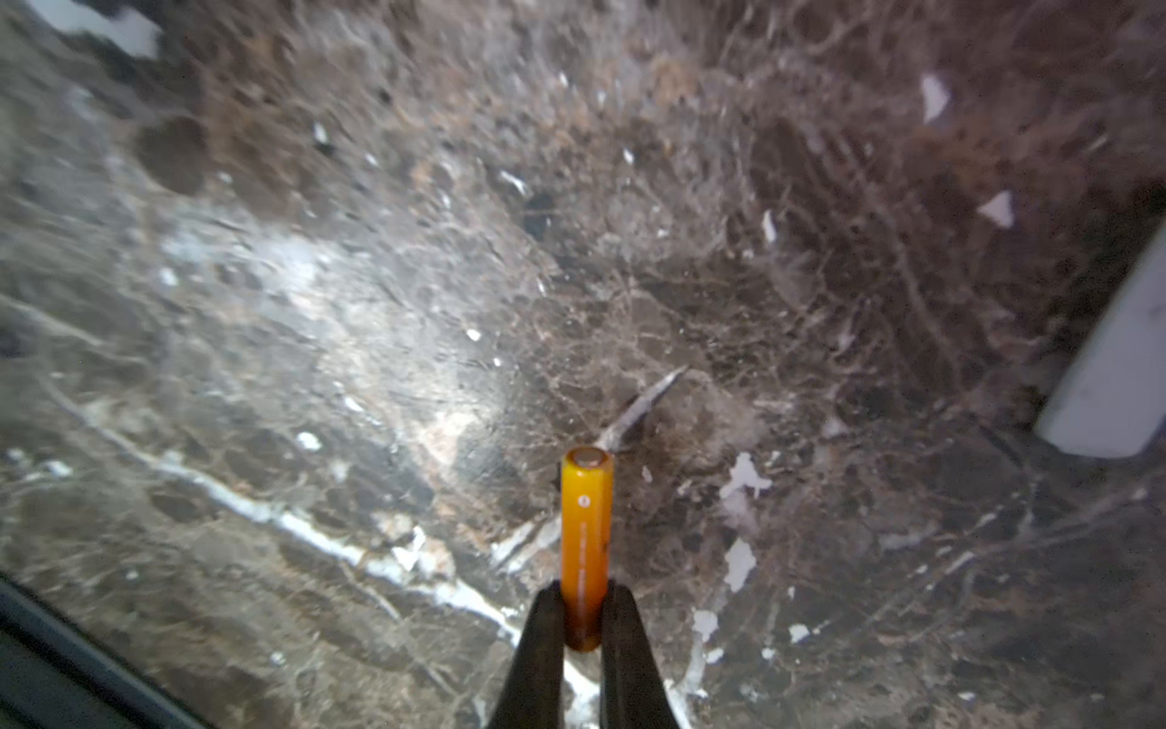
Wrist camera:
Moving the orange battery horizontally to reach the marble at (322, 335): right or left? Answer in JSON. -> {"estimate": "left"}
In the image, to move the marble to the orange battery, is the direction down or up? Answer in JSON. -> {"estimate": "down"}
